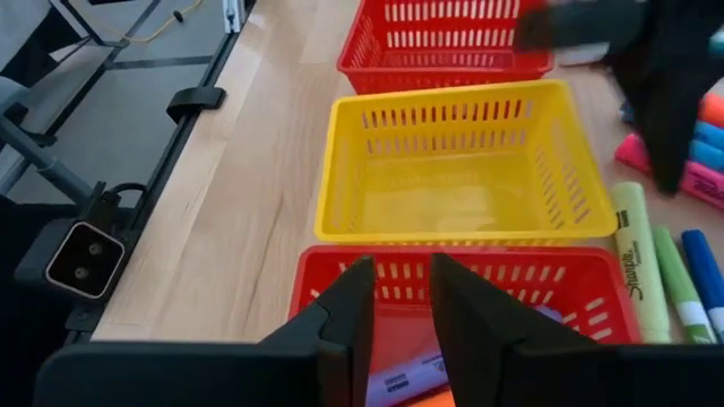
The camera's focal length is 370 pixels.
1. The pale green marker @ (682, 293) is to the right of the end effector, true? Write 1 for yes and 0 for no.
1
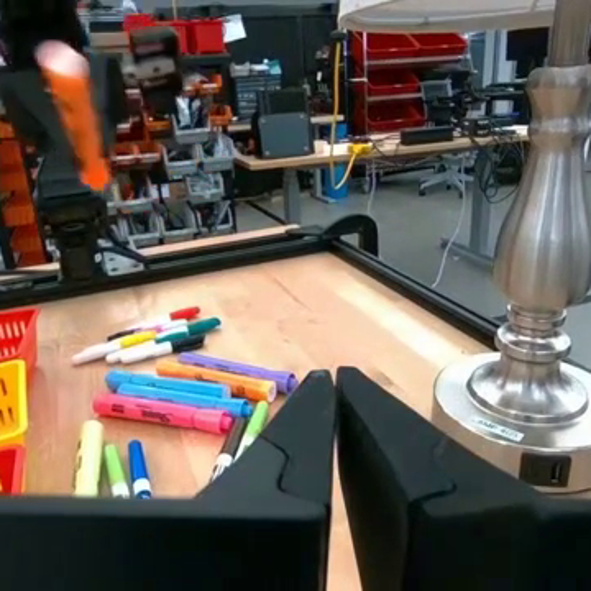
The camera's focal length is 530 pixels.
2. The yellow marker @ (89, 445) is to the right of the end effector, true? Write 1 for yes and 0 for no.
0
